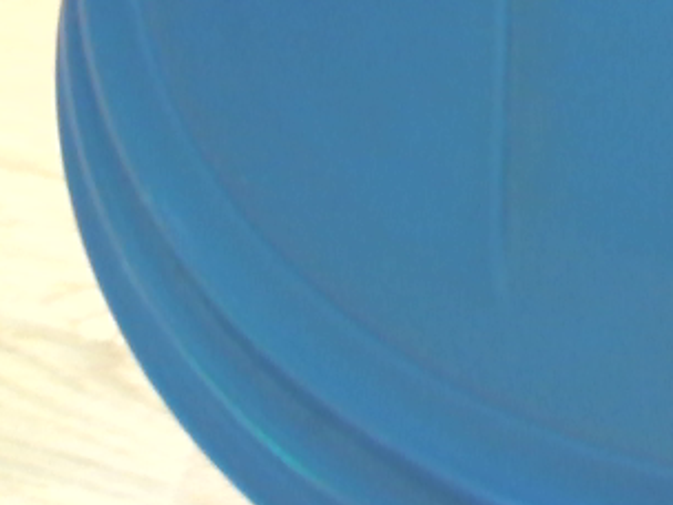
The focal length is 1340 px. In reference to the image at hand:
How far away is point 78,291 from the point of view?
1.322ft

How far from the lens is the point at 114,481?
42.6 centimetres

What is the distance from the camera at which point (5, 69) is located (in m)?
0.38

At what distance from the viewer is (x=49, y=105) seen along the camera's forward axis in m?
0.38

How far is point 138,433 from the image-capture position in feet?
1.38

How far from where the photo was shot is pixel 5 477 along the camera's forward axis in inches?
16.55

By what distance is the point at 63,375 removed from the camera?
1.350 ft

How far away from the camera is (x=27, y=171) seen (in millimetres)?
389

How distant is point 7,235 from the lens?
1.294 ft
